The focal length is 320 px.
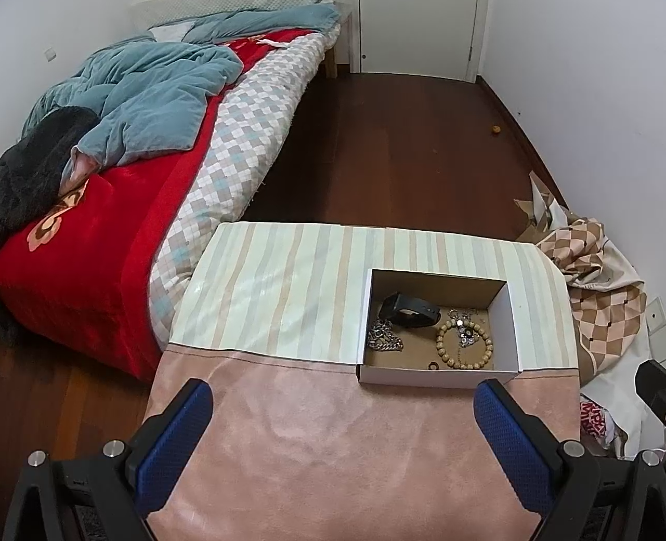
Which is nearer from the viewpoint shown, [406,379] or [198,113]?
[406,379]

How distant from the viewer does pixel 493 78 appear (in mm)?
1626

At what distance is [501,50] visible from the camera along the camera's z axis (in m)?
1.414

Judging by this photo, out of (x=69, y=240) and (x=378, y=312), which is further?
(x=69, y=240)

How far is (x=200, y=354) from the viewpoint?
384 mm

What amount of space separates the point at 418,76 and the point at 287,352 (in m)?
2.287

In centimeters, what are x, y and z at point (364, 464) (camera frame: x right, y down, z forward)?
(3.3, 21.1, 30.0)

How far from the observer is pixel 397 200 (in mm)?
1164

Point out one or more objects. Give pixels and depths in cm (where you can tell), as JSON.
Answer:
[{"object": "open white box", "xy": [438, 380], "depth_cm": 31.7}, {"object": "black watch", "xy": [409, 309], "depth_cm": 35.1}, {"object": "tangled pendant chain", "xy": [464, 333]}]

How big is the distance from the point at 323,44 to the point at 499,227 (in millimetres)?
1134

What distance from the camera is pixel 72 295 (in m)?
0.430

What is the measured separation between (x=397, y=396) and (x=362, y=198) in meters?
0.931

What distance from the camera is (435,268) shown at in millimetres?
445

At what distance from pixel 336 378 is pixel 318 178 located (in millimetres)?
1028

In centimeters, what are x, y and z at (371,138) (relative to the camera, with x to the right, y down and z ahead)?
(18.2, -63.2, 142.4)

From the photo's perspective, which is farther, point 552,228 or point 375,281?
point 552,228

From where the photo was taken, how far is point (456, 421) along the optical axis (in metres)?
0.319

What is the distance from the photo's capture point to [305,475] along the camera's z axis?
296mm
